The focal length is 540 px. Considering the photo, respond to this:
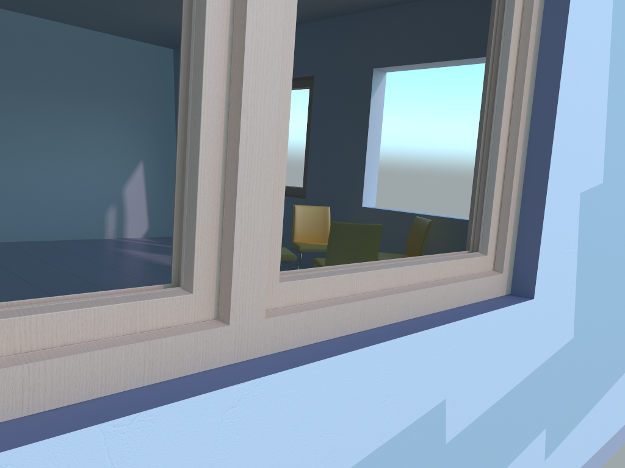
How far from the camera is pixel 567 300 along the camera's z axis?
1.66 meters

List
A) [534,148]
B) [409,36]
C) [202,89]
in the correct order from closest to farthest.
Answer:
[202,89], [534,148], [409,36]

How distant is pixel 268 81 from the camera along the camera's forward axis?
0.81 m

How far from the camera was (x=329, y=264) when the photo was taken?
3.59 m

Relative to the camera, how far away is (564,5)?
54.6 inches

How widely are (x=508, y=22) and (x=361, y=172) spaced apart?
3686mm

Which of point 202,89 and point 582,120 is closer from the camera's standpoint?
point 202,89

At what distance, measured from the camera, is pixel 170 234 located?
7.25 meters

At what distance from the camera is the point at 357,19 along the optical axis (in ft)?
16.5

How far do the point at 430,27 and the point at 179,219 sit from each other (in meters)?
4.22

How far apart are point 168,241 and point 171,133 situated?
4.89 ft

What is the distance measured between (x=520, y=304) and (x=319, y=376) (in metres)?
0.75

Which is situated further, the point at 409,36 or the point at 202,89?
the point at 409,36

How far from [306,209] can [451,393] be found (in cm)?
377

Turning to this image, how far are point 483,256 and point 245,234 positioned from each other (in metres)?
0.82

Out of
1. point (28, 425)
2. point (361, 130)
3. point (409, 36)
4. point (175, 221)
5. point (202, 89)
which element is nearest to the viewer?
point (28, 425)

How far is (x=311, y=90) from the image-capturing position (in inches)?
219

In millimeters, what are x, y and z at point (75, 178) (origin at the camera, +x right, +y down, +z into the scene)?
(-2778, -656, 6358)

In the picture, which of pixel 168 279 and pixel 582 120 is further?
pixel 168 279

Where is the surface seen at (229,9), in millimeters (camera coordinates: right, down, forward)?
(-119, -320, 771)

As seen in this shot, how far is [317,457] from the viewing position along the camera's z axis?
0.90 meters

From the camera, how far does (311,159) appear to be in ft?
18.1

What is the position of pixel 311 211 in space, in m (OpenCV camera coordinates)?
(-0.01, -0.20, 4.92)
